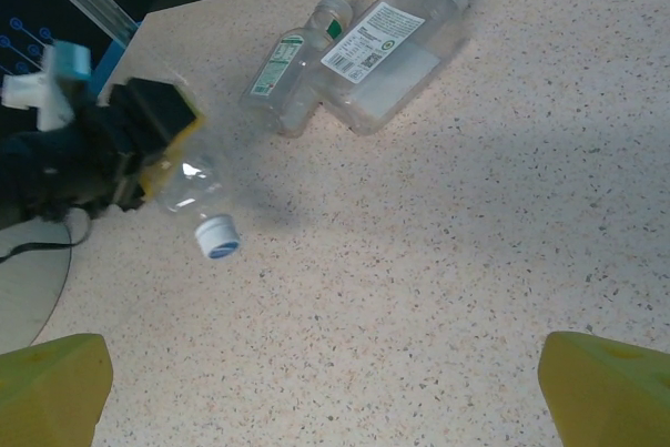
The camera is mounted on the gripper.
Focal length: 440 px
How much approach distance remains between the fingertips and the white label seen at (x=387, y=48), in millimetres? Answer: The white label seen at (x=387, y=48): 332 mm.
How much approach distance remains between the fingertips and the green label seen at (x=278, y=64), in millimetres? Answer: The green label seen at (x=278, y=64): 375 mm.
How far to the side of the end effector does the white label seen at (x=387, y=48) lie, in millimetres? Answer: That's 60 mm to the right.
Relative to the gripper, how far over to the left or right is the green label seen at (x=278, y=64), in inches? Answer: Close to 1.6 in to the left.
